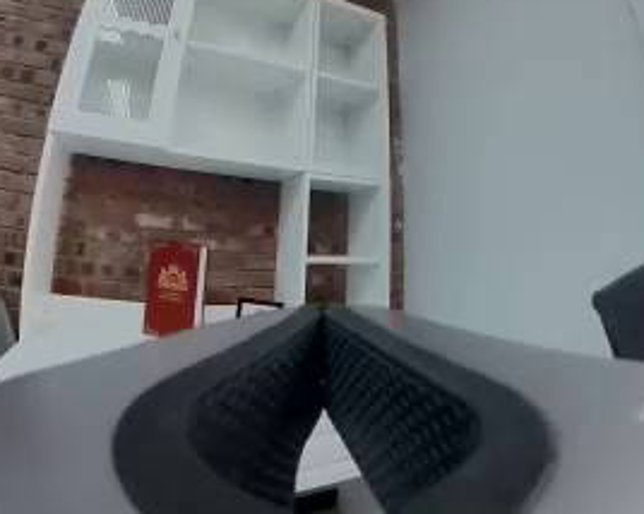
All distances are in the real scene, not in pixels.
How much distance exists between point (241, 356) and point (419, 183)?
5.068ft

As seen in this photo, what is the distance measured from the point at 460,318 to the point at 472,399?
1379mm

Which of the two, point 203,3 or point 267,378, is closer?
point 267,378

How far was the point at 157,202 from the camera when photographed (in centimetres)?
115.1

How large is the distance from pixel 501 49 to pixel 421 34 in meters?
0.514

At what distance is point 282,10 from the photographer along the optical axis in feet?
3.657

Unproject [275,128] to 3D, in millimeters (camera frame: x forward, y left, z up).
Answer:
(1246, 173, 456)

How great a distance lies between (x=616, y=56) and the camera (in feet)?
2.389

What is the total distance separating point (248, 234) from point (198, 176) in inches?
10.65

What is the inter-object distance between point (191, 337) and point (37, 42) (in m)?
1.436

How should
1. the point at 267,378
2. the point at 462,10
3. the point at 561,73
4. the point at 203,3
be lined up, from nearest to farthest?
the point at 267,378
the point at 561,73
the point at 203,3
the point at 462,10

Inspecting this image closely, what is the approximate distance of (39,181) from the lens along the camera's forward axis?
739 millimetres

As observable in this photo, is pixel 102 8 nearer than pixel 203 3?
Yes

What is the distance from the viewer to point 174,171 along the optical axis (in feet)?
3.812

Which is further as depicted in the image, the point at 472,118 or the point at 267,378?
the point at 472,118

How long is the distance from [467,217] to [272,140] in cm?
77.1

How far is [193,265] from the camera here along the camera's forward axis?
1015 millimetres

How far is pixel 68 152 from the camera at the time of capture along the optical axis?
36.55 inches

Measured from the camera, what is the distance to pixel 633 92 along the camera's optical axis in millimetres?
714

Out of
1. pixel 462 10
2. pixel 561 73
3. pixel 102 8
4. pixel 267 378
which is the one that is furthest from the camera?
pixel 462 10

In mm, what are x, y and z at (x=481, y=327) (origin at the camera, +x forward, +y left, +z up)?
(1257, -546, -267)

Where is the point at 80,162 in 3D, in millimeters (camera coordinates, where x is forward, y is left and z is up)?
(1025, 782, 259)

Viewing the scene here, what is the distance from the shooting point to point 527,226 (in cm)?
107.3
